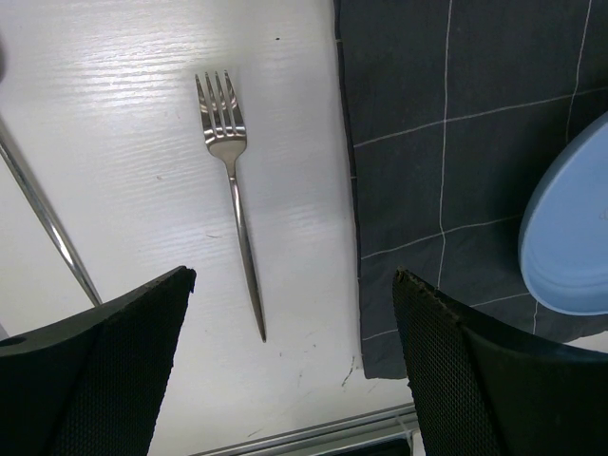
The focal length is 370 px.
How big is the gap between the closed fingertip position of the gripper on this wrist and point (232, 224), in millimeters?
138

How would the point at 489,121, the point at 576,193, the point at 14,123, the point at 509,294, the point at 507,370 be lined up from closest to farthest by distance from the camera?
the point at 507,370
the point at 14,123
the point at 489,121
the point at 576,193
the point at 509,294

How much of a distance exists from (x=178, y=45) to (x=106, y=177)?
9.7cm

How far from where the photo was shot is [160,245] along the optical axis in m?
0.275

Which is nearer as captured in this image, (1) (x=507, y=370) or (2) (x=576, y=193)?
(1) (x=507, y=370)

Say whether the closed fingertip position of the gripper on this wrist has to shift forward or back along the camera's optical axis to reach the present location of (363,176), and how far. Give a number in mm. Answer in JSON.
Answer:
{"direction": "forward", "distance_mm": 111}

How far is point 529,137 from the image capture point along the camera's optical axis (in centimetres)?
27.7

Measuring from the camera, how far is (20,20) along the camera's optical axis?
20.2 cm

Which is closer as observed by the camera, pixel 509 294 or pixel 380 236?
pixel 380 236

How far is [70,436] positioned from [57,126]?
0.701 ft

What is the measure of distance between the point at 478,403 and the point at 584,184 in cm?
30.7

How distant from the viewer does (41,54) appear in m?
0.210

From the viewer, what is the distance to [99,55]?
215 millimetres

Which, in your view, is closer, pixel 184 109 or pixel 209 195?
pixel 184 109

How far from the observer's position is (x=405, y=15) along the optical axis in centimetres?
22.5

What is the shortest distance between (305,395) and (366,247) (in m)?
0.182

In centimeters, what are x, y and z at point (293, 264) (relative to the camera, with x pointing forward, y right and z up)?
(30.1, -0.9, -2.7)

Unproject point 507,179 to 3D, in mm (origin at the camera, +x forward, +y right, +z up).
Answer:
(290, 160, 41)

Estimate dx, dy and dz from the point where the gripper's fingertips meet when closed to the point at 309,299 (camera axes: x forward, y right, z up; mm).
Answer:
(171, 10, -42)

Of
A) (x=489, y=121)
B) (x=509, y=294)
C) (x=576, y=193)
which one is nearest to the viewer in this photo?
(x=489, y=121)

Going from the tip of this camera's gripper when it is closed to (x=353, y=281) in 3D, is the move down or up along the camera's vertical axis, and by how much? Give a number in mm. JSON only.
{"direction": "down", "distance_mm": 26}

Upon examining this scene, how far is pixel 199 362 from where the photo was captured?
0.332 metres

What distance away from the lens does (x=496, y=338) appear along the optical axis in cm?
7.9

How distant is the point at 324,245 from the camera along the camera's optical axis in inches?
11.71

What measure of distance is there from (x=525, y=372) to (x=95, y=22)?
10.05 inches

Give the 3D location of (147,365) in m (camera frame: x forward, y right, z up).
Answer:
(0.111, -0.047, -0.040)

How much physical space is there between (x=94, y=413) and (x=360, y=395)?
34.8 cm
